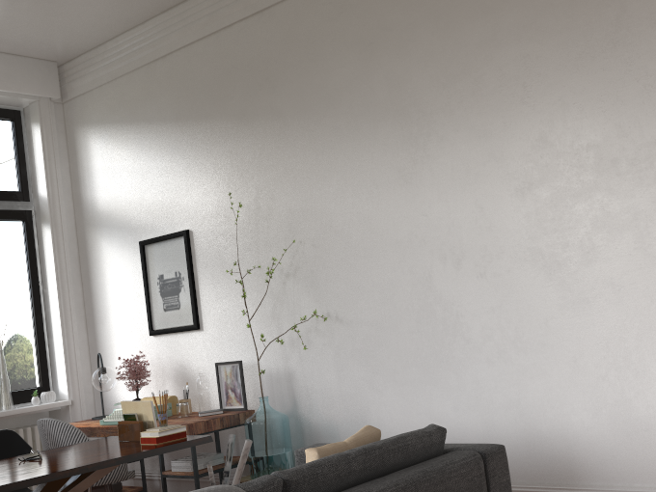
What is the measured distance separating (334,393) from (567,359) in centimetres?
179

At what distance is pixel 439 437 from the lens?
13.0ft

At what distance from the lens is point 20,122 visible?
806 cm

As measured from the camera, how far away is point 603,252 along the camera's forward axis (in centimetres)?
467

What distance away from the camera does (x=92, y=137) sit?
308 inches

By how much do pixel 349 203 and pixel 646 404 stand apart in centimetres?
235

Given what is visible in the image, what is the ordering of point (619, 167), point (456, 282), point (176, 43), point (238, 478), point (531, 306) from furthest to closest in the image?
point (176, 43) → point (238, 478) → point (456, 282) → point (531, 306) → point (619, 167)

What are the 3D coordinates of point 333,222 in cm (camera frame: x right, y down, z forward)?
(4, -16, 595)

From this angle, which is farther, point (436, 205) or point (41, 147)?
point (41, 147)

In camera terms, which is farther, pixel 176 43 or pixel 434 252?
pixel 176 43

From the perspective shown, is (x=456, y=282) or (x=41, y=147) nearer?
(x=456, y=282)

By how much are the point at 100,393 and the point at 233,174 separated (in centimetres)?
224

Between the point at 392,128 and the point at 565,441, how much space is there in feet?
7.35

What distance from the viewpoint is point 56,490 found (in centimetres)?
480

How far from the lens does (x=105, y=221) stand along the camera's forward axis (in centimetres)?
771

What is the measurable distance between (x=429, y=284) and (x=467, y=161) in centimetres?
81

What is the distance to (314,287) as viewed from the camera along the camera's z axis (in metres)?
6.07

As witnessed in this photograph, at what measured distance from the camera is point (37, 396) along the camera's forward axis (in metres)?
7.54

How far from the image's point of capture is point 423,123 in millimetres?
5443

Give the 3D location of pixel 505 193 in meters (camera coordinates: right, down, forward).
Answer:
(1.05, -0.31, 5.06)

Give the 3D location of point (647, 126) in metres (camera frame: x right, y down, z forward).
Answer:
(1.69, -0.63, 4.51)

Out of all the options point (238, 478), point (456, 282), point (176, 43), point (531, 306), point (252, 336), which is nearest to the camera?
point (531, 306)

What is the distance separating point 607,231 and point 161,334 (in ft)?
12.9
